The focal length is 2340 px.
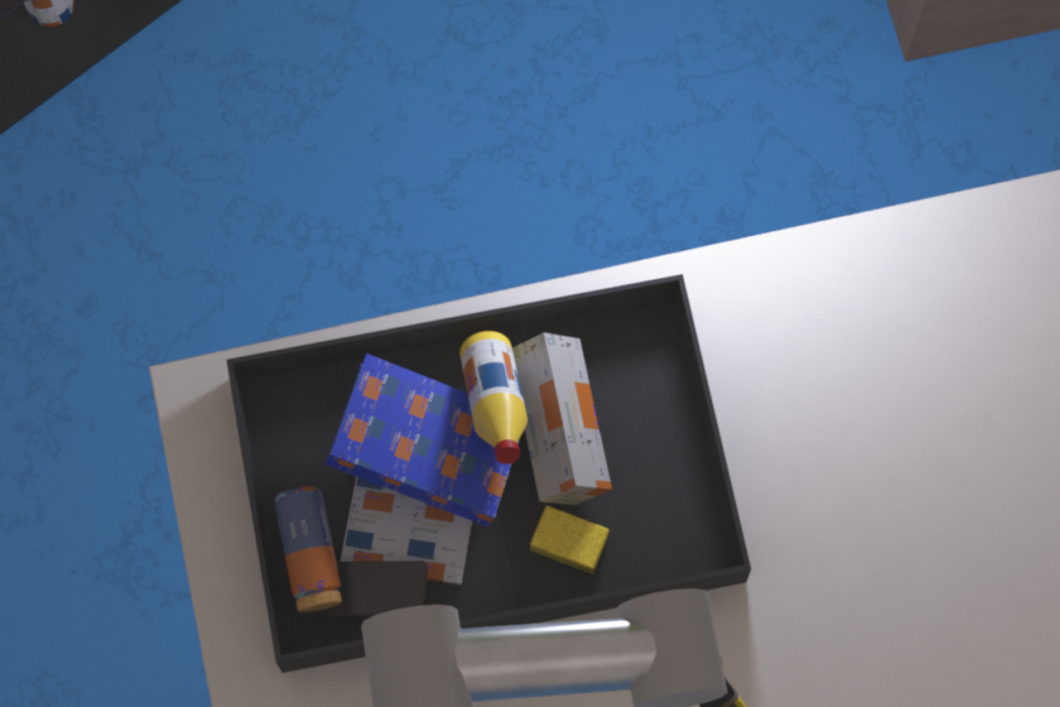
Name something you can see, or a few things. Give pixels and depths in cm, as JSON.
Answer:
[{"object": "sponge", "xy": [569, 540], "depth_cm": 296.3}, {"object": "book", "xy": [417, 442], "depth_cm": 293.5}]

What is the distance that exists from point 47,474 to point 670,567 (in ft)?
3.981

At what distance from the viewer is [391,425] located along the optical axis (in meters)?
2.934

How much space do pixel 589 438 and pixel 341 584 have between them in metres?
0.364

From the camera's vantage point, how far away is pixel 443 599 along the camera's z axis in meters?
2.977

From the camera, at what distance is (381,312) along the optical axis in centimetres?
382.3

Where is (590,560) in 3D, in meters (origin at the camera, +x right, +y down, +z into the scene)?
(0.077, 0.261, 2.955)

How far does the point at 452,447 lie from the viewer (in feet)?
9.666

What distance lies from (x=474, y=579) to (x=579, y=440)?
223 millimetres

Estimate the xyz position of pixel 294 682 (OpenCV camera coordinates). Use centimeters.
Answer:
(-29.7, 41.5, 294.8)

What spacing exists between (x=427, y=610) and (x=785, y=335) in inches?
37.33

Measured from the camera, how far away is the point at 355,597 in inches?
116.01

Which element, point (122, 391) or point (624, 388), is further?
point (122, 391)

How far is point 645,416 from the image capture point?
3.052m

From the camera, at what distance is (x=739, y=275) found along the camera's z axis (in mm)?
3117

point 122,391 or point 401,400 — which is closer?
point 401,400

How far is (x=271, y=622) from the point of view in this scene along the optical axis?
9.503ft
